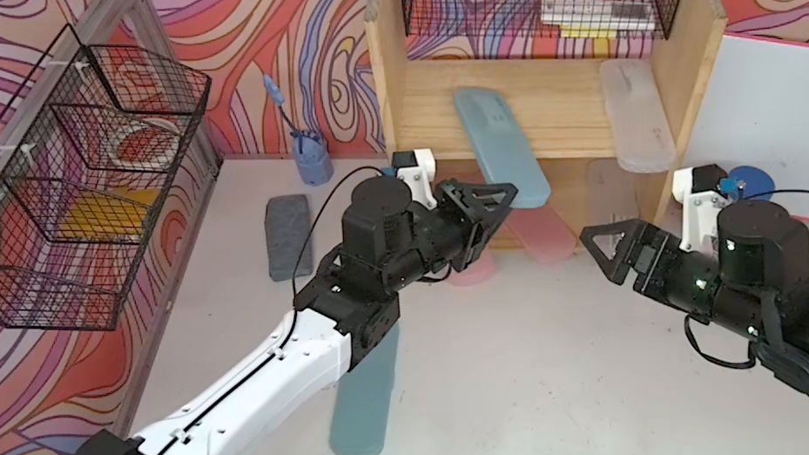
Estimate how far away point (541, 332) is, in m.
0.996
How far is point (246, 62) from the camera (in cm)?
110.3
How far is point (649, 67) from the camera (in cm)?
93.9
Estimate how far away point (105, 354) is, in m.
0.901
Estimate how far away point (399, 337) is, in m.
0.989
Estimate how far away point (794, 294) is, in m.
0.524
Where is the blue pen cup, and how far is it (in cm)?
(313, 151), 112.7 cm
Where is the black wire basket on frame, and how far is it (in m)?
(48, 226), 0.750 m
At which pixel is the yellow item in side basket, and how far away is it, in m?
(120, 213), 0.726 m
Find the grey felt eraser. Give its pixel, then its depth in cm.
(287, 215), 110.5 cm
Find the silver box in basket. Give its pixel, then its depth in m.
(576, 15), 0.833 m
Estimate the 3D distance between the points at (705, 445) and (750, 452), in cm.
5.9
